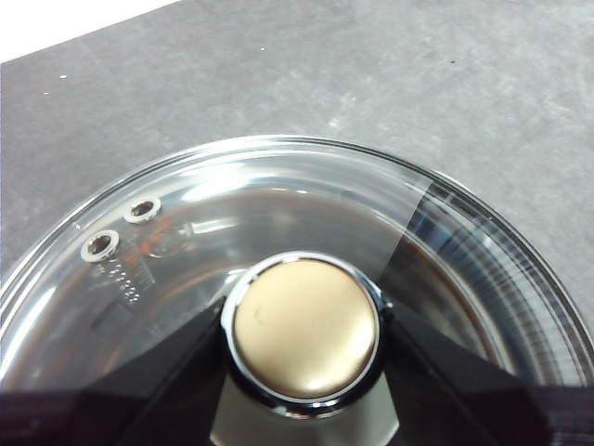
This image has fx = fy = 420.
is pixel <381, 317> closer than 300 mm to the camera
a: Yes b: No
a
Where along the depth axis is pixel <246, 334>, counting from the camera?
a: 105 mm b: 164 mm c: 398 mm d: 255 mm
a
Could you check if pixel <234, 41> is closer to the camera than 1000 mm?
a: No b: Yes
b
